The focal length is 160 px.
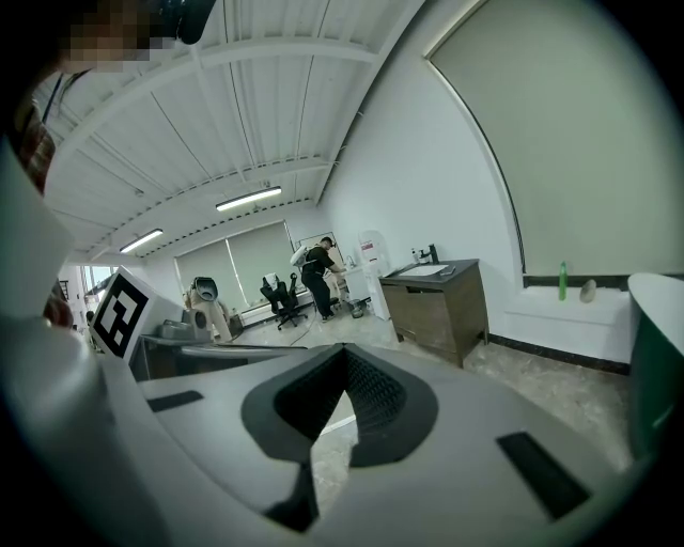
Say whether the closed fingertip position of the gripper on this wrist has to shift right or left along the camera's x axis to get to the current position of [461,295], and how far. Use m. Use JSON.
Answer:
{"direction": "right", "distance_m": 0.829}

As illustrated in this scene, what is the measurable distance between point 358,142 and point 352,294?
99.94 inches

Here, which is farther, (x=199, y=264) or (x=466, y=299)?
(x=199, y=264)

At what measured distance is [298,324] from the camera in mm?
3455

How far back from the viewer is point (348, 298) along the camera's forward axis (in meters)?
3.176

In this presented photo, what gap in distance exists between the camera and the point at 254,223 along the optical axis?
415.0cm

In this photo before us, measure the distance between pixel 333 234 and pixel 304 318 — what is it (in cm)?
237.5

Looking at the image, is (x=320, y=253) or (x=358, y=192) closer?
(x=358, y=192)

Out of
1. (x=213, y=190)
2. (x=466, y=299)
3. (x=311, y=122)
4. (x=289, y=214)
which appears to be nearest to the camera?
(x=466, y=299)

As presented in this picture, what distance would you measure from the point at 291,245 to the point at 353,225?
2167 mm

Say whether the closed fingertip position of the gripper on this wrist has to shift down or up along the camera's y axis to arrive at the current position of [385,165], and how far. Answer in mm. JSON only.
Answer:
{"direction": "up", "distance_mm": 1294}

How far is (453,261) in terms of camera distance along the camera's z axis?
128.0cm

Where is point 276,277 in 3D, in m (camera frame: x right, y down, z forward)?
(-1.361, 0.140, 3.140)

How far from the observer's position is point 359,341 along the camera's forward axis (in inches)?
79.51

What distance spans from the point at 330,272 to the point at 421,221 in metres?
2.288

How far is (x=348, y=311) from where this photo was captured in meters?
3.316

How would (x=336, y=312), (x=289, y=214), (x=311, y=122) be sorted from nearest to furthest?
(x=311, y=122) < (x=336, y=312) < (x=289, y=214)

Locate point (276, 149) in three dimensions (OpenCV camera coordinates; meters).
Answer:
(-1.057, -1.921, 2.091)

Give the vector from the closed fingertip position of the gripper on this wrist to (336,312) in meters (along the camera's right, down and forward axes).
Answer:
(-0.150, 0.889, 3.422)

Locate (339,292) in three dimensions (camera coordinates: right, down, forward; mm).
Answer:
(-79, 449, 3284)

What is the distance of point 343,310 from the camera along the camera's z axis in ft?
11.501

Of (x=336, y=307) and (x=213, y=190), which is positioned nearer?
(x=213, y=190)

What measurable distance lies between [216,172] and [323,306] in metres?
3.102

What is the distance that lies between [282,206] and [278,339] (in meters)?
3.546

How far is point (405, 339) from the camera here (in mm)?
1708

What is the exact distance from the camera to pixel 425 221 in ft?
4.780

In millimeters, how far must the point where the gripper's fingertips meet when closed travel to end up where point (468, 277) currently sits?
1298
